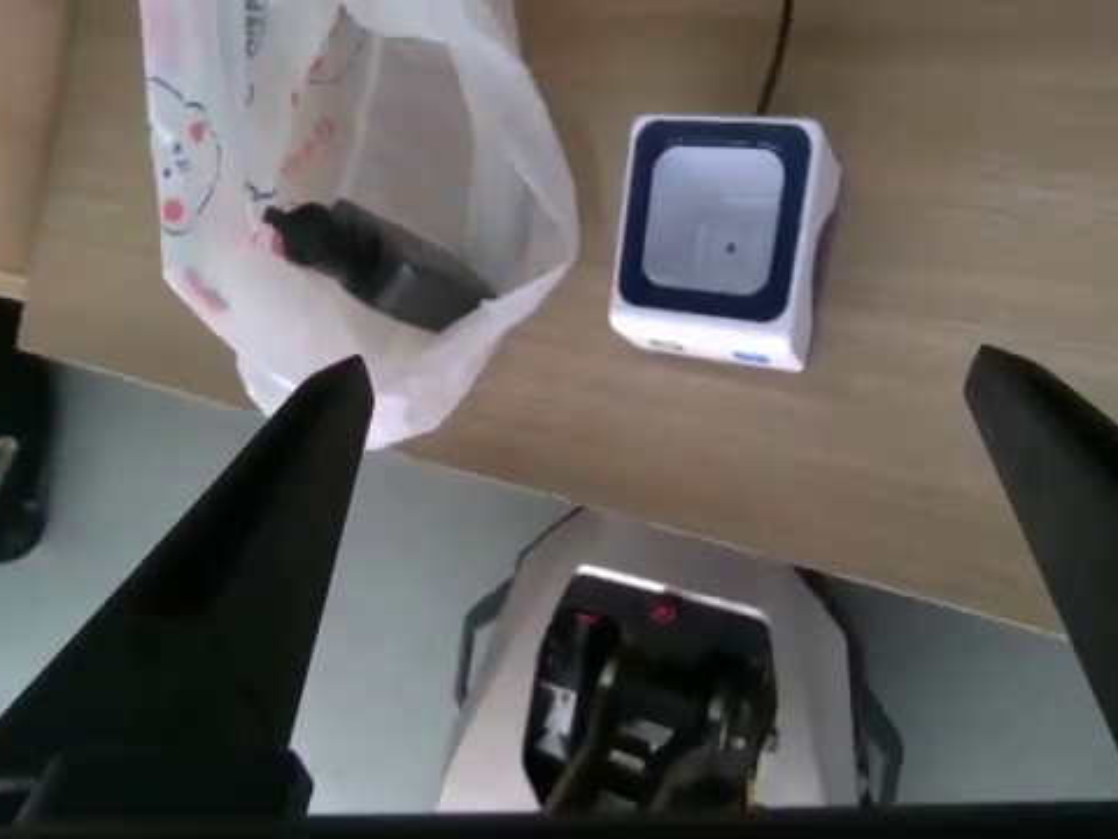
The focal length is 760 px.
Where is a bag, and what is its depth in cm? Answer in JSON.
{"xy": [213, 140], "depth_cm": 40.2}
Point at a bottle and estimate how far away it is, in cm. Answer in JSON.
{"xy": [380, 264], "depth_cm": 38.3}
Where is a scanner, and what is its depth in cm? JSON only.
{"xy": [718, 241], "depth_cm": 35.6}
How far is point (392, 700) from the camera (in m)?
1.328
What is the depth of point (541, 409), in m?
0.455
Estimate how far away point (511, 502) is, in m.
1.282
